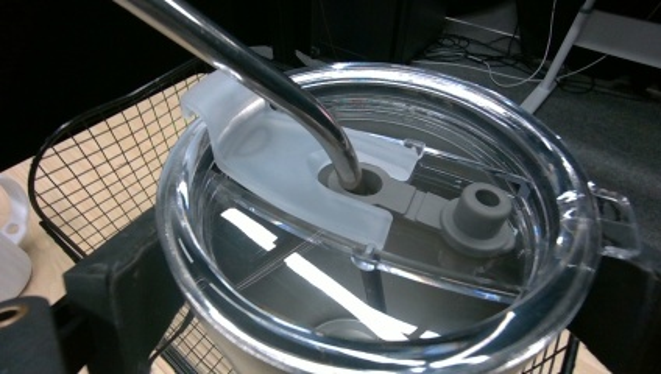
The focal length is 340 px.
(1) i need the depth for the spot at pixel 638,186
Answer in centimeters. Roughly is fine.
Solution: 127 cm
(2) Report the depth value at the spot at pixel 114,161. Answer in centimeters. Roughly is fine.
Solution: 45 cm
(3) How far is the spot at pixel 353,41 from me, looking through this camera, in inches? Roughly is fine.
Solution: 63 in
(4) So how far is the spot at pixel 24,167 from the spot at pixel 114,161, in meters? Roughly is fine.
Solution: 0.11 m
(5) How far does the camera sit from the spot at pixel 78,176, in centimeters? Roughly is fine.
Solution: 42 cm
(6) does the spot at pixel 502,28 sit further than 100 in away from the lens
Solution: no
